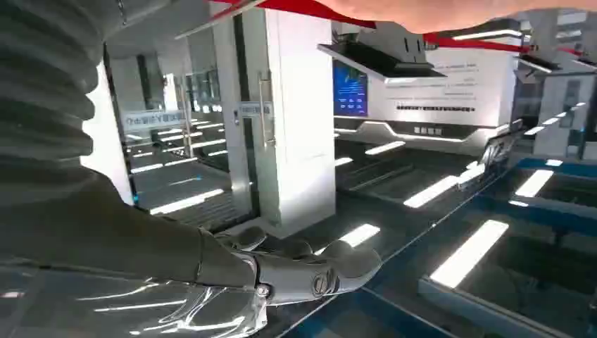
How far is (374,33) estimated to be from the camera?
109.5 centimetres

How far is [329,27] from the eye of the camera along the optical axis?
3.382m
